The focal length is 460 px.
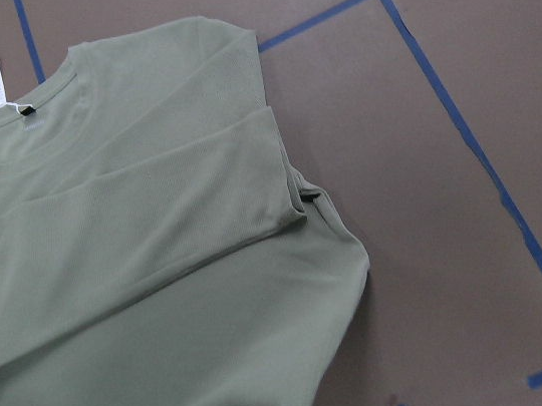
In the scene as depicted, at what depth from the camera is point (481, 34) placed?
18.39 inches

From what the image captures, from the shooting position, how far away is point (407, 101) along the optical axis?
0.466 meters

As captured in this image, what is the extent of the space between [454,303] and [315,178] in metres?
0.170

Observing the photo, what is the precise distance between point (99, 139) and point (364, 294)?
0.333m

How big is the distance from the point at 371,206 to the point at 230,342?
0.188 m

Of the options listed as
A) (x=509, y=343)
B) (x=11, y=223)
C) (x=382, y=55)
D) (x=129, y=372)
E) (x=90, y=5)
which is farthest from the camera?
(x=90, y=5)

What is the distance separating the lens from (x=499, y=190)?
0.431 m

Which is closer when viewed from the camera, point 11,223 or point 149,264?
point 149,264

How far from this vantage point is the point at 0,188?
20.87 inches

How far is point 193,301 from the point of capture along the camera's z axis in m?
0.458

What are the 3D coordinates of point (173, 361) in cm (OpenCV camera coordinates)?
(-9.5, 15.3, 44.6)

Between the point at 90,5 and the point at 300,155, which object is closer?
the point at 300,155

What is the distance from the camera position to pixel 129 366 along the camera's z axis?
17.84 inches

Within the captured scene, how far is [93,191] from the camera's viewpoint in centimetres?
50.6

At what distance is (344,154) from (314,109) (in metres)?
0.059

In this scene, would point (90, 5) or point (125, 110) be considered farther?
point (90, 5)

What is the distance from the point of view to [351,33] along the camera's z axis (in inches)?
19.46

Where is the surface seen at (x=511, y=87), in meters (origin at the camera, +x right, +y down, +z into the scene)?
(0.229, -0.110, 0.450)

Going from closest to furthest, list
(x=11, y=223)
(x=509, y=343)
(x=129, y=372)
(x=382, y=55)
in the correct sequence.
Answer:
1. (x=509, y=343)
2. (x=129, y=372)
3. (x=382, y=55)
4. (x=11, y=223)

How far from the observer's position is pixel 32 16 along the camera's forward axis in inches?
22.96

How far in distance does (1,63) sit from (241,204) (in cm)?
37.2

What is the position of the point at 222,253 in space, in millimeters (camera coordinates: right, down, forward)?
(-49, 50, 464)

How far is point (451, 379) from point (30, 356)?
16.17 inches
